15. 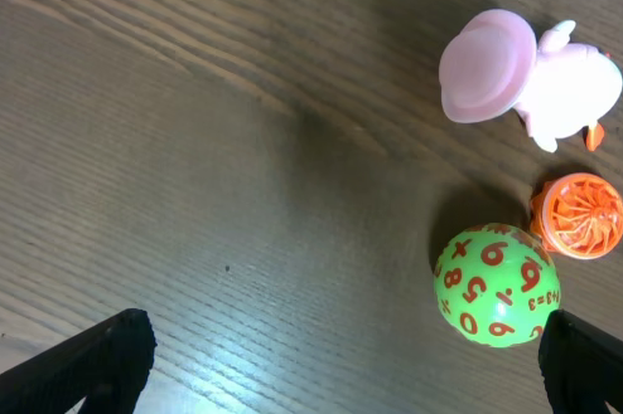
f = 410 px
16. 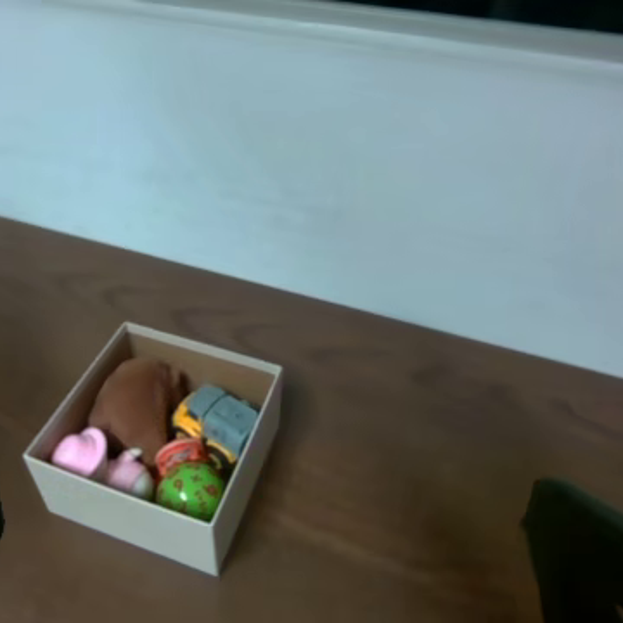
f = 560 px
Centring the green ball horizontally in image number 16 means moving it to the right.
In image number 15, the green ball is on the right.
